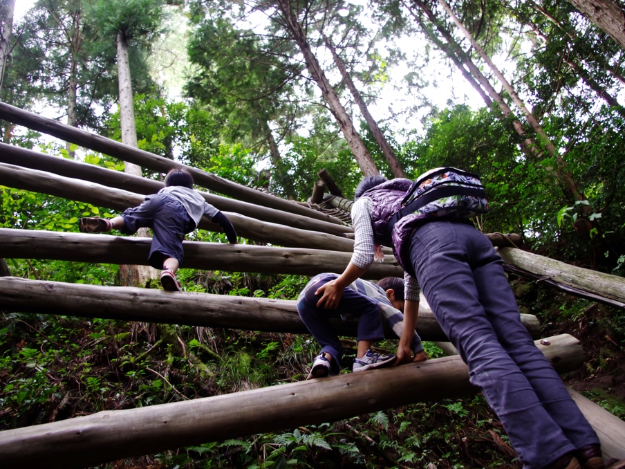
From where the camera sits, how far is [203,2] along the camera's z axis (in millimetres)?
11482

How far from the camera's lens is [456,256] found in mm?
1987

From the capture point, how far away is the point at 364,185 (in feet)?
8.84

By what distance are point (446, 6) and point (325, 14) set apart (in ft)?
11.1

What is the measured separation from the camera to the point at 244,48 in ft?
37.5

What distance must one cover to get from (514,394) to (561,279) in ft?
8.94

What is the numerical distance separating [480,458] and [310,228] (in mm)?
3728

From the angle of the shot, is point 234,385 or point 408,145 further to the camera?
point 408,145

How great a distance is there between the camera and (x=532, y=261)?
420 centimetres

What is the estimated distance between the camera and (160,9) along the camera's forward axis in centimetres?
1363

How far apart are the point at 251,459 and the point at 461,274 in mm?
2360

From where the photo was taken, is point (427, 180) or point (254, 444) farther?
point (254, 444)

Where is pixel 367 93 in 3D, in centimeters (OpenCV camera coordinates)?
(209, -531, 1538)

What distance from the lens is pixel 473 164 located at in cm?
892

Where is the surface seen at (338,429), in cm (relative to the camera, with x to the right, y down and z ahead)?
(24, 177, 370)

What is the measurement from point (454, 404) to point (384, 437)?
3.78 ft

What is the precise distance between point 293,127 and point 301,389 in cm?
1226

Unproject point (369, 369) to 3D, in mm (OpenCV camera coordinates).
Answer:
(359, 847, 2555)

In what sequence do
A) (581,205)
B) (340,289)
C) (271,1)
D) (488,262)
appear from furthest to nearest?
(271,1) > (581,205) > (340,289) > (488,262)

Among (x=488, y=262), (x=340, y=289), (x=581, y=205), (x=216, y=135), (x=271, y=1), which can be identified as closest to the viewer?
(x=488, y=262)

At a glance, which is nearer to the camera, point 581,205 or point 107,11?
point 581,205

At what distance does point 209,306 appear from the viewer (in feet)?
10.1

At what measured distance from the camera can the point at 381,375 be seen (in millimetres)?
2498
